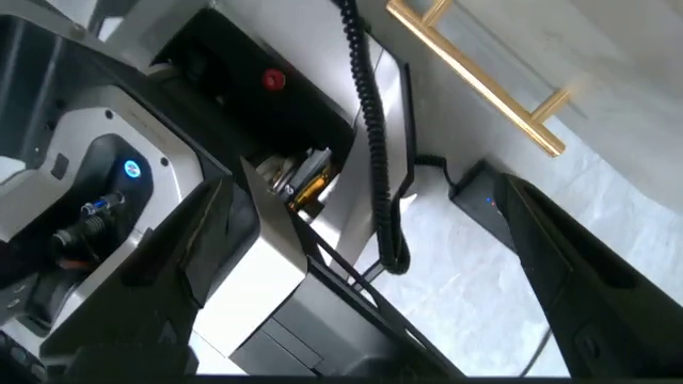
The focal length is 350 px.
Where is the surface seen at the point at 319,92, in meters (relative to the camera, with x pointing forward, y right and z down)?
(0.474, -0.026, -0.136)

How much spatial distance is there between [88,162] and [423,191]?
1.946 feet

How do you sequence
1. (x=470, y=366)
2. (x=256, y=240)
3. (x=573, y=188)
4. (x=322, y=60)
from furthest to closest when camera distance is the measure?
(x=470, y=366)
(x=573, y=188)
(x=322, y=60)
(x=256, y=240)

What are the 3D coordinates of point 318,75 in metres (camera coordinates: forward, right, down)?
(0.463, -0.027, -0.156)

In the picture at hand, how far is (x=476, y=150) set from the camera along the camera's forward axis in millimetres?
672

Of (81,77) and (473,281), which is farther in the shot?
(473,281)

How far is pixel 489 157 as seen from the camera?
0.67 metres

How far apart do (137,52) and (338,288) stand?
0.49 m

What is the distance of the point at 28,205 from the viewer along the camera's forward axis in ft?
1.01

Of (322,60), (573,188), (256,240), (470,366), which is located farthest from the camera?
(470,366)

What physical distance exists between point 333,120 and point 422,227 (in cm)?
39.8

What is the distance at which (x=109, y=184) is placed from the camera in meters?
0.33

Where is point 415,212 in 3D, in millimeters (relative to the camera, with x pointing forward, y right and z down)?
(771, 170, 47)

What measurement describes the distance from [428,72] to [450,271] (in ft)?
1.47

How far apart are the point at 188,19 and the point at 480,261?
0.72 meters

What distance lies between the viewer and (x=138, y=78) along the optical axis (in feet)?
1.04

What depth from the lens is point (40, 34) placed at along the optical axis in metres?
0.29

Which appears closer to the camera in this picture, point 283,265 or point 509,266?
point 283,265

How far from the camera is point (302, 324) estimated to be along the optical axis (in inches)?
12.04

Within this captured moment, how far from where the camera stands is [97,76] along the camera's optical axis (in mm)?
298

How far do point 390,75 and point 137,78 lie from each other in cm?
28.4

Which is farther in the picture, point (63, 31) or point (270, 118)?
point (270, 118)

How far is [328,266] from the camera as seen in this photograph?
31.6 cm
